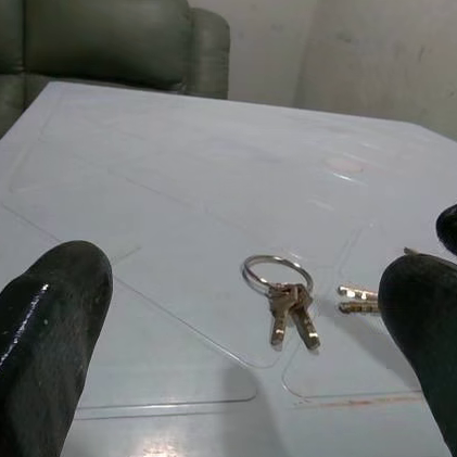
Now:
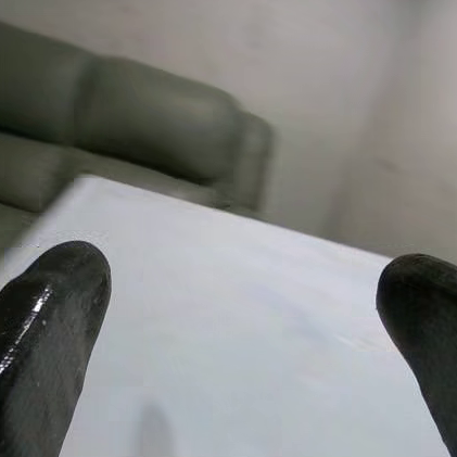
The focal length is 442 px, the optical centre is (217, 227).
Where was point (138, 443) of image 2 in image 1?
[140, 227]
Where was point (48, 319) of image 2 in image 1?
on the gripper
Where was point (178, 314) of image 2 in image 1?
[158, 161]
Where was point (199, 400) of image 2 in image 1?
[186, 204]
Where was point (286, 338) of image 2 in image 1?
[256, 169]
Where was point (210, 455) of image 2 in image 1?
[200, 230]
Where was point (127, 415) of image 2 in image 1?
[128, 214]
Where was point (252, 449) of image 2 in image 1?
[234, 225]
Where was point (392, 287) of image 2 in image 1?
on the gripper
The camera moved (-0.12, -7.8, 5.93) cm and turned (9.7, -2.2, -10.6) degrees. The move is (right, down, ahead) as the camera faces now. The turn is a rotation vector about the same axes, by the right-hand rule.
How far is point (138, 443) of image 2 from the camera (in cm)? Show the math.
Same point in image 1: (140, 227)
Lens distortion: small
With the camera's turn undone = (140, 227) rotated by (-9.7, 2.2, 10.6) degrees = (151, 289)
Disparity in y = 289 - 443 = -154 px
Pixels from centre = 289 - 227 = 62 px
Depth = (focal length · move down - pixels from centre · move ahead) / disparity = (442 · (-7.8) - 62 · 5.93) / (-154) = (-3447.6 - 367.66) / (-154) = -3815.26 / (-154) = 24.8 cm
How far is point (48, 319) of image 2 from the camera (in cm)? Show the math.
Same point in image 1: it moves with the camera, so can't triangulate
Estimated depth ≈ 6.9 cm
